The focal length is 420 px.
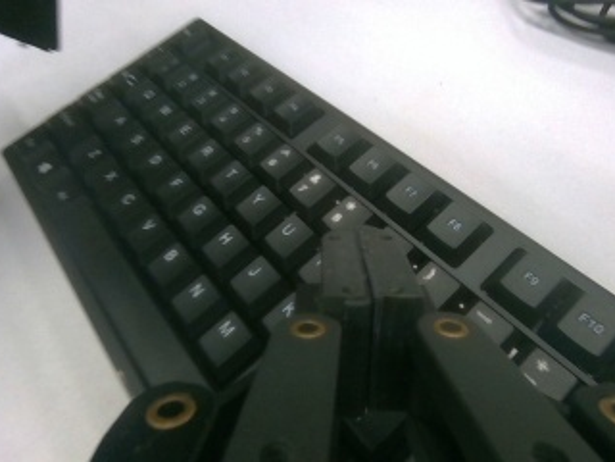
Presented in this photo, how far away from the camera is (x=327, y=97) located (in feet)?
0.698

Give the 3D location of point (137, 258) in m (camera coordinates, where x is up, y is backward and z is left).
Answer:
(-0.011, -0.162, 0.065)

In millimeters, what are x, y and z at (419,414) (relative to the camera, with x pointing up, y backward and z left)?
(-31, -71, -19)

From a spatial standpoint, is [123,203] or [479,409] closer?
[479,409]

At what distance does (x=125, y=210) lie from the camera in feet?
0.560

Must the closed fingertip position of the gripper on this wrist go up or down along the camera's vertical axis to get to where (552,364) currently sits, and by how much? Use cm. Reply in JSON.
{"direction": "down", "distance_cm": 2.9}

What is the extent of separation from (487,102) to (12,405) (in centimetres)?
23.2

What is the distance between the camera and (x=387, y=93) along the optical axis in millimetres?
206

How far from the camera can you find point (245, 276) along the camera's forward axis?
0.468 feet

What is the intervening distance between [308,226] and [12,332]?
0.131 m

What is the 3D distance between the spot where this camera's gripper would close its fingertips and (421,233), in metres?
0.038

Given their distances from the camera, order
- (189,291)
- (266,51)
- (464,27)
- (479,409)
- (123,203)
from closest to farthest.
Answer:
(479,409), (189,291), (123,203), (464,27), (266,51)

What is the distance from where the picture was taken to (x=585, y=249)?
147 mm

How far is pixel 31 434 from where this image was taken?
15.0 cm

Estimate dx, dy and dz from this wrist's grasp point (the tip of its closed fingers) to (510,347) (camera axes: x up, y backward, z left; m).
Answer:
(-0.026, -0.001, -0.044)

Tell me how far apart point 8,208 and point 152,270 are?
0.115 m

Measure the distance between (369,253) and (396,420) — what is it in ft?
0.149

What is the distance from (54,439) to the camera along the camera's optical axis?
148 mm

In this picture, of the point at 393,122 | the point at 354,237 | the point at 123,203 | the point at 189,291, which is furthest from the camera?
the point at 393,122

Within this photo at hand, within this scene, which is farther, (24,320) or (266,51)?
(266,51)

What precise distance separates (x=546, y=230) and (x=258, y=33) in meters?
0.196

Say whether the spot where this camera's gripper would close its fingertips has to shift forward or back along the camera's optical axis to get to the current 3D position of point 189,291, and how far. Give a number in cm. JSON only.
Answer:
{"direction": "forward", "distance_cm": 3.3}

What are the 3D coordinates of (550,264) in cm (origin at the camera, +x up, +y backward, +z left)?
(-1.0, -12.3, -7.3)

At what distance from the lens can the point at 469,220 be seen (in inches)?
5.33

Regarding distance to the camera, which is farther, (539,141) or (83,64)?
(83,64)

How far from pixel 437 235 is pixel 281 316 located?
5.6cm

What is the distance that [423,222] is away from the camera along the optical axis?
141mm
